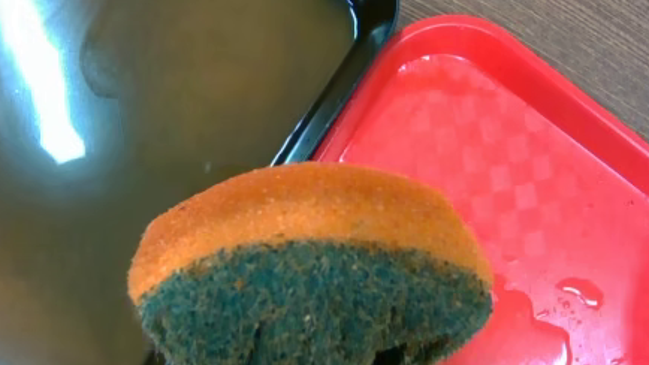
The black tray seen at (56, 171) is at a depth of 0.206 m.
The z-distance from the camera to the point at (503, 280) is 0.249 m.
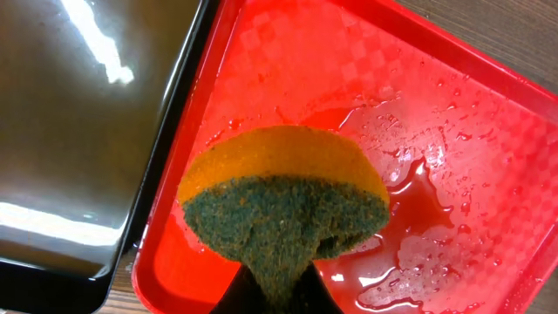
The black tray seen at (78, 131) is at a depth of 0.198 m.
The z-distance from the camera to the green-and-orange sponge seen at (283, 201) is 0.065 m.
